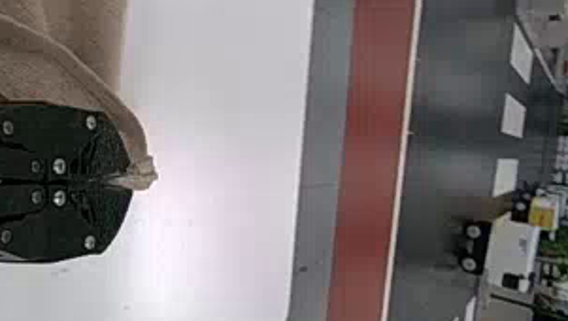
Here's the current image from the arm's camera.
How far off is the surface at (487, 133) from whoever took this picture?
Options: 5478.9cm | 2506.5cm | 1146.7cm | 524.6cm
524.6cm

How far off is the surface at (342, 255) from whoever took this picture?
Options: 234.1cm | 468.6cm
234.1cm

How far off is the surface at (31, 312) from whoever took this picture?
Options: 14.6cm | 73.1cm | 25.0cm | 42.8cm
25.0cm

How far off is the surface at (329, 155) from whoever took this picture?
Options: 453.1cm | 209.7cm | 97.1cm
209.7cm

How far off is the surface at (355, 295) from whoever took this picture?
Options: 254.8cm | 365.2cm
254.8cm

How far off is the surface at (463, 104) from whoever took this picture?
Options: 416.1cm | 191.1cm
416.1cm

